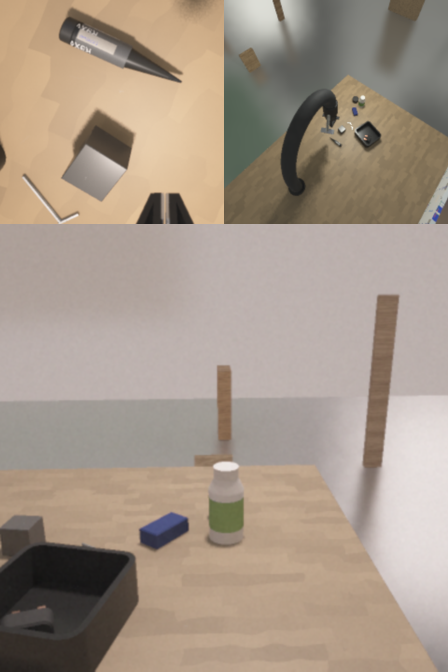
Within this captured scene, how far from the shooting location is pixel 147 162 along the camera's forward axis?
0.266 m

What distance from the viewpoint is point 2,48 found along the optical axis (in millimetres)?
252

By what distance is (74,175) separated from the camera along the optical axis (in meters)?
0.239

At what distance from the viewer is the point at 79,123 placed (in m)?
0.263

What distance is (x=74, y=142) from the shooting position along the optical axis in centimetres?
27.0

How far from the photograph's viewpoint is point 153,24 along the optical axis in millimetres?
227

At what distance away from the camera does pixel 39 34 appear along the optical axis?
0.244m

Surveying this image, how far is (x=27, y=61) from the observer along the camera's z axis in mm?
252

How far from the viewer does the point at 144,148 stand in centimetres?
26.2
